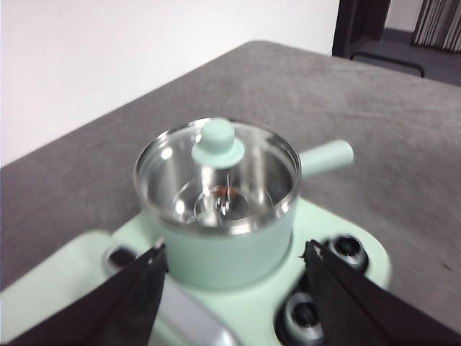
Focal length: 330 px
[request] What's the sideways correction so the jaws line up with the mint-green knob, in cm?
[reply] 1.6cm left
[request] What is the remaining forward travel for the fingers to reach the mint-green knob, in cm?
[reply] 17.4cm
